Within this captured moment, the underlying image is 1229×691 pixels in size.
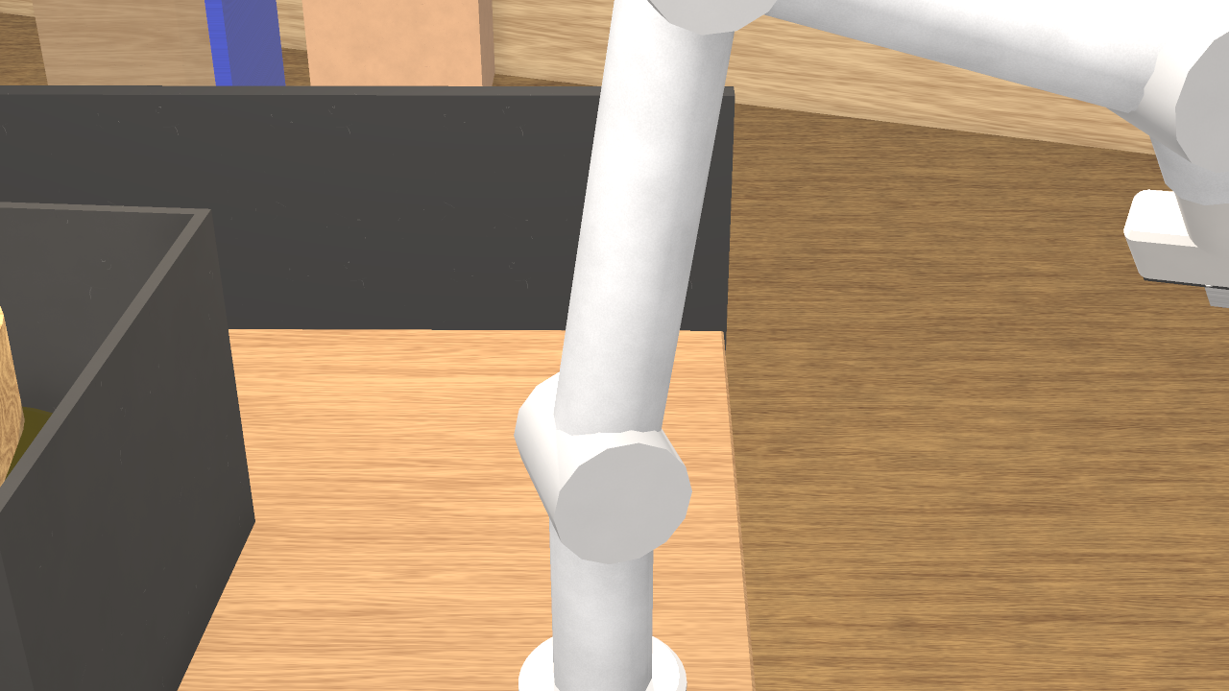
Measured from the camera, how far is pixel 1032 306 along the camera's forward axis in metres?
3.142

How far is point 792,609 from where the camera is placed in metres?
2.357

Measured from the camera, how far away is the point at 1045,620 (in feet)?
7.660

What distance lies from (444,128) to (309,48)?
2.673 metres

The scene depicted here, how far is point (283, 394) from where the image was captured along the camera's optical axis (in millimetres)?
1169

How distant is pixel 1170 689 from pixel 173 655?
5.509 feet

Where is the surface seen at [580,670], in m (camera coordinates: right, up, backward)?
(-0.017, -0.166, -0.828)

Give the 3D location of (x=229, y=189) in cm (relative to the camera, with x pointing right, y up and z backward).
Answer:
(-31.4, 12.7, -132.7)

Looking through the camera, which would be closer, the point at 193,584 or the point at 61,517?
the point at 61,517

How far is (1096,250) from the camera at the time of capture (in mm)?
3350

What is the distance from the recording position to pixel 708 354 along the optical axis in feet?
3.990

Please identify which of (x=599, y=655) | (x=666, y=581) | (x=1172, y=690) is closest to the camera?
(x=599, y=655)

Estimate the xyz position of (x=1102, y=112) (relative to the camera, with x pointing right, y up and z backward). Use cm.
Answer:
(113.1, 53.9, -376.5)

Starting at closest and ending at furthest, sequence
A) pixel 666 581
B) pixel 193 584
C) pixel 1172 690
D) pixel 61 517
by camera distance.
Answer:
pixel 61 517, pixel 193 584, pixel 666 581, pixel 1172 690

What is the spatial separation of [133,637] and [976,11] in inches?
20.27

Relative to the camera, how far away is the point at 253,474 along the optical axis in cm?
108.2

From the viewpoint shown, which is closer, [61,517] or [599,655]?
[61,517]

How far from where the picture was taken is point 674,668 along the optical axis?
86.3cm

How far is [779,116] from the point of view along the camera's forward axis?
13.056 ft

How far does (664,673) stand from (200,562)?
0.911 ft

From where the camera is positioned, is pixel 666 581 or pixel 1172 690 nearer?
pixel 666 581

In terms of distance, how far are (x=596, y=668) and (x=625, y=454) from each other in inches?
5.43

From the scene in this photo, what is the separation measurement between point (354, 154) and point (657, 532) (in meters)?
0.630
